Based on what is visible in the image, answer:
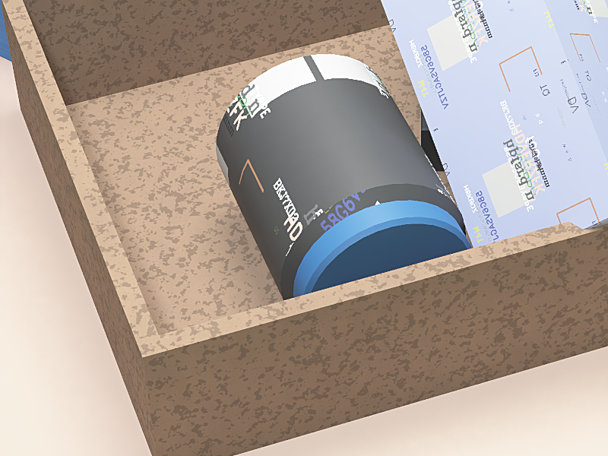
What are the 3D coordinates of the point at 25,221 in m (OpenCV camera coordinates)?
(-0.135, -0.003, 0.979)

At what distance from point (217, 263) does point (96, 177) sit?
0.088 meters

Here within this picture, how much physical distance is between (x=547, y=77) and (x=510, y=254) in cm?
7.8

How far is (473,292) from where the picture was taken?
0.849m

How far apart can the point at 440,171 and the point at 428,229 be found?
0.456ft

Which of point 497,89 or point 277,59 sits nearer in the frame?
point 497,89

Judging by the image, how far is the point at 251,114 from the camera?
90.9 centimetres

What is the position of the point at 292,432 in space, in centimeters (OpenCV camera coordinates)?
(-0.5, 8.8, 86.9)

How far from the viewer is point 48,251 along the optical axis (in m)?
0.963

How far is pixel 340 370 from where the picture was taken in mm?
853

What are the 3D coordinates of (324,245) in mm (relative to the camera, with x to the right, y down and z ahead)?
(9, 7, 848)

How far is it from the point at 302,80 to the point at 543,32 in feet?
0.378

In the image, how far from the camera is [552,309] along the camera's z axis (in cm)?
87.3

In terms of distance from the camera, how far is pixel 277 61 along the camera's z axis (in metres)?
1.055

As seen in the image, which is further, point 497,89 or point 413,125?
point 413,125

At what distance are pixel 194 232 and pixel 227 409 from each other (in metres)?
0.140

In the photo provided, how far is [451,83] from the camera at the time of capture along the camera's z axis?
885mm

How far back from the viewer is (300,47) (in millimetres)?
1062

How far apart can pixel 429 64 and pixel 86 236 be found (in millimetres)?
169

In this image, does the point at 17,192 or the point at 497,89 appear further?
the point at 17,192

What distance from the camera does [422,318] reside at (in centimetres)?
84.9
